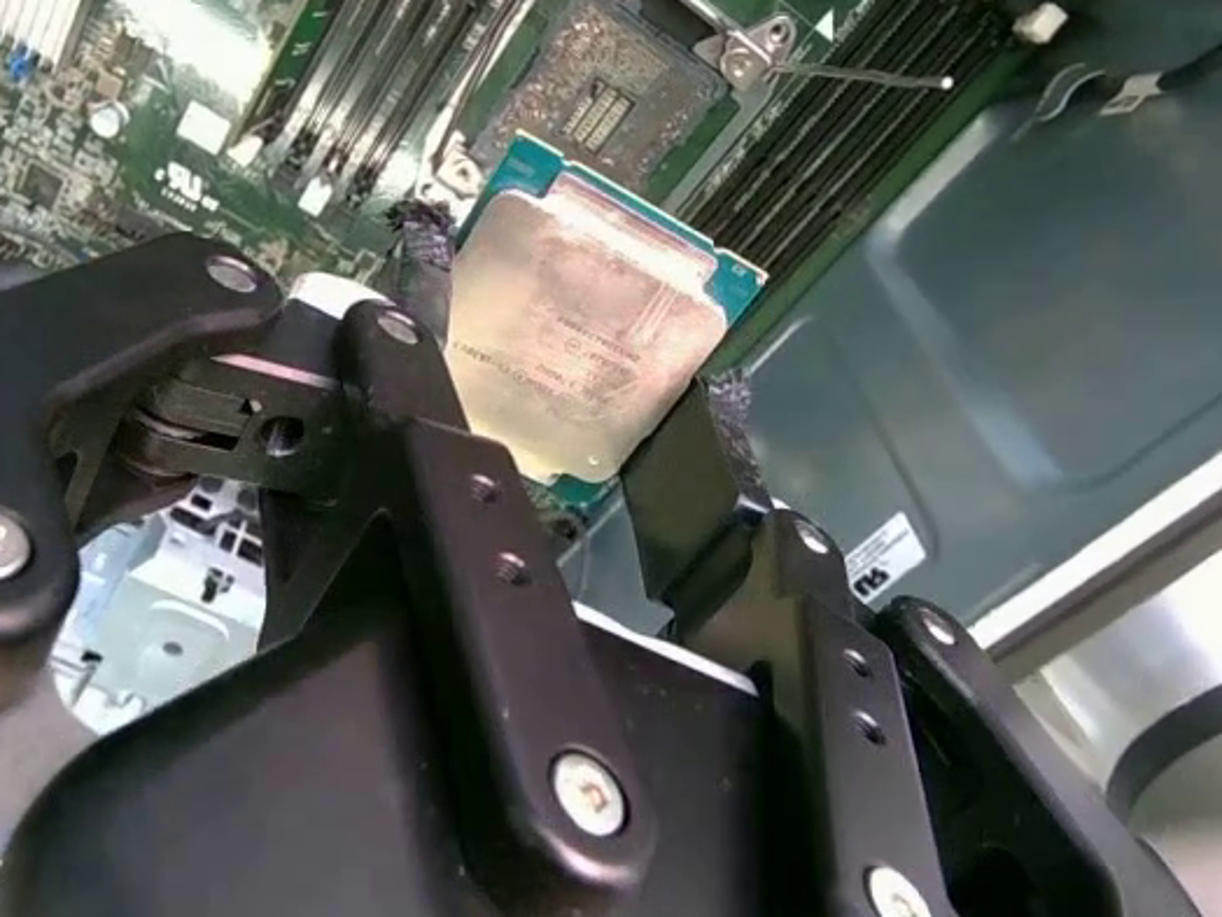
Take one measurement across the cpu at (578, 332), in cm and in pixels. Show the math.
True size ~ 4.1 cm
Opposite edges: (455, 259), (677, 392)
Apparent size = sqrt((677 - 455)**2 + (392 - 259)**2) = 259 px
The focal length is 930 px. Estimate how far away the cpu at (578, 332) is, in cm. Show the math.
Depth = focal length * true size / apparent size = 930 * 4.1 / 259 = 14.7 cm
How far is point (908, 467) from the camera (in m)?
0.226
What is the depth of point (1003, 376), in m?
0.214
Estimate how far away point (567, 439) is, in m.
0.153
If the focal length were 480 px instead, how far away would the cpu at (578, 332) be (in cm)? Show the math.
Depth = focal length * true size / apparent size = 480 * 4.1 / 259 = 7.6 cm
